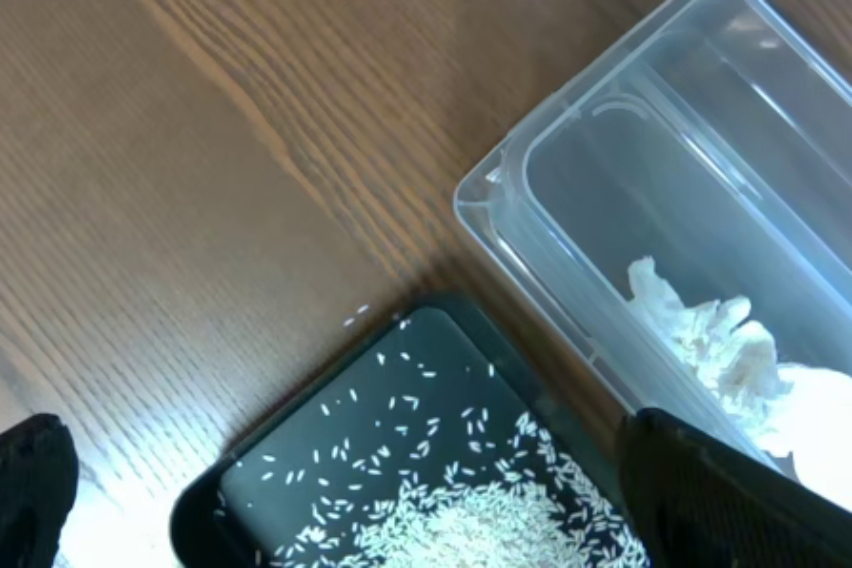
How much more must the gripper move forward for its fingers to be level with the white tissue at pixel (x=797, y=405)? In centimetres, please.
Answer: 15.9
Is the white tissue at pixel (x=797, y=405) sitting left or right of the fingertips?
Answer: right
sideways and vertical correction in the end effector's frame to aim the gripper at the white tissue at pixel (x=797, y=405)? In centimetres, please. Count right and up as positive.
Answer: [22.2, -13.6]
